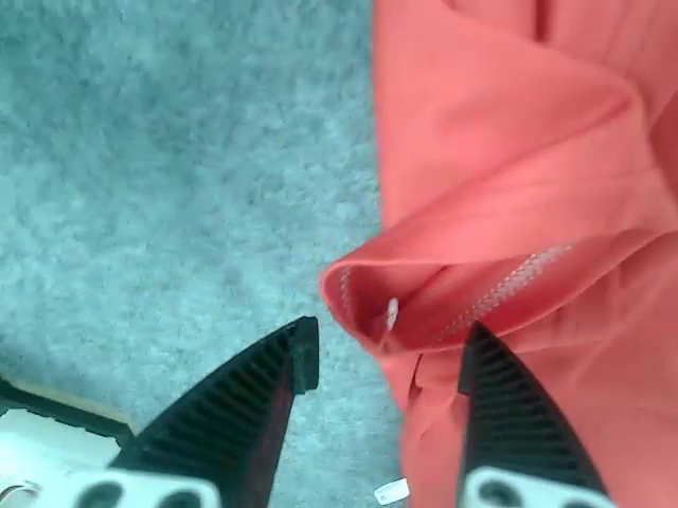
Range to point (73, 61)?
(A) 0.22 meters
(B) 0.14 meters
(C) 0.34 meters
B
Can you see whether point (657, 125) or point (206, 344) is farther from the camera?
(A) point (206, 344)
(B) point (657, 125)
A
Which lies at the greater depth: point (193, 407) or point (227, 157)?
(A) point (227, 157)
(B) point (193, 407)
A
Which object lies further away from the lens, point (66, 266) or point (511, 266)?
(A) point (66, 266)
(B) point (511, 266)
A
